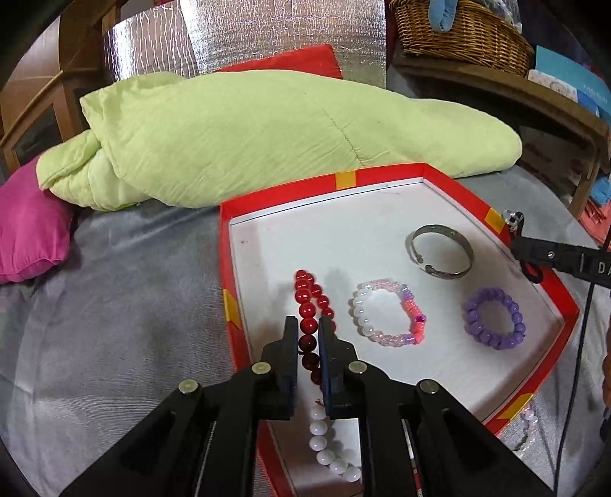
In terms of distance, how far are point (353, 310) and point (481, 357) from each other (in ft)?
0.337

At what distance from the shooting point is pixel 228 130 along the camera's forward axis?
207 mm

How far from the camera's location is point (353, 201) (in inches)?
9.76

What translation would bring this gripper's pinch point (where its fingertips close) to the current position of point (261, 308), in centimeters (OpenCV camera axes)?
(-3.2, -0.1, 3.8)

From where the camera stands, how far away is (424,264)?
180mm

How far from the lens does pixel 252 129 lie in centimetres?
21.4

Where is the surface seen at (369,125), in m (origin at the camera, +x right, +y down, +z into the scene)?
(0.077, -0.166, 0.243)

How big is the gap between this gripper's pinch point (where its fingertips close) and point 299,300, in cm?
1.4

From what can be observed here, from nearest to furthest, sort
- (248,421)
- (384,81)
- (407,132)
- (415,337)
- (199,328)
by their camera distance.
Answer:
(248,421), (415,337), (199,328), (407,132), (384,81)

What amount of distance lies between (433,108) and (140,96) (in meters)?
0.449

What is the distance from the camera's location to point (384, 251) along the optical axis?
0.195 m

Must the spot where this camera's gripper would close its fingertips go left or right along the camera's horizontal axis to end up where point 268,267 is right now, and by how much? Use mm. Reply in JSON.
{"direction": "left", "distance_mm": 31}

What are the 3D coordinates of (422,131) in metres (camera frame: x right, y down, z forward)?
(0.159, -0.178, 0.252)

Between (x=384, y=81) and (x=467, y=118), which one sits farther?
(x=384, y=81)

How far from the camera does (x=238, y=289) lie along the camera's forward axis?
7.13 inches

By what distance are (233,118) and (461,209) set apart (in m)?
0.276

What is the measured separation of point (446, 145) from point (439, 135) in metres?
0.019

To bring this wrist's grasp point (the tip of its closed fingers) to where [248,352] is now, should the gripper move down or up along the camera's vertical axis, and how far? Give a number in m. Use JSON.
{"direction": "down", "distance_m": 0.024}

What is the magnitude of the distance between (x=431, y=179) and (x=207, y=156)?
0.903ft

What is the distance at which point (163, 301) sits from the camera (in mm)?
185

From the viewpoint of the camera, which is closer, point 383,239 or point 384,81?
point 383,239

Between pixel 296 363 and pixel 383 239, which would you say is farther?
pixel 383 239

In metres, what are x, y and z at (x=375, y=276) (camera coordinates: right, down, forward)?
(0.055, 0.011, 0.178)

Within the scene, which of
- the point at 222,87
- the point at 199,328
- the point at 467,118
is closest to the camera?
the point at 199,328

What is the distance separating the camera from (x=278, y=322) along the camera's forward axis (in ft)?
0.524

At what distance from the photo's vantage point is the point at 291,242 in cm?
21.3

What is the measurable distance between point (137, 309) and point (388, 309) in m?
0.222
